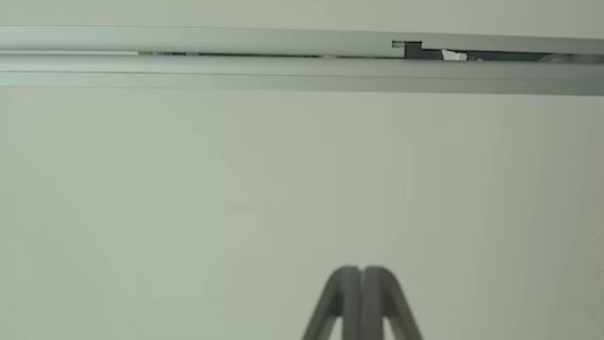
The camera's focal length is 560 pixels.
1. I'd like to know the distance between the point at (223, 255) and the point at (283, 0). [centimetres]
37.0 centimetres
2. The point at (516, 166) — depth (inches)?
27.3 inches
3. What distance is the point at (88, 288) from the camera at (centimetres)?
89.5 centimetres
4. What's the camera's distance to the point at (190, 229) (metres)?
0.819 metres
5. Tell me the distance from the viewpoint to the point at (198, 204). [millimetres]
800 millimetres
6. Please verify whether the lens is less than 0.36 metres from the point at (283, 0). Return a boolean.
false
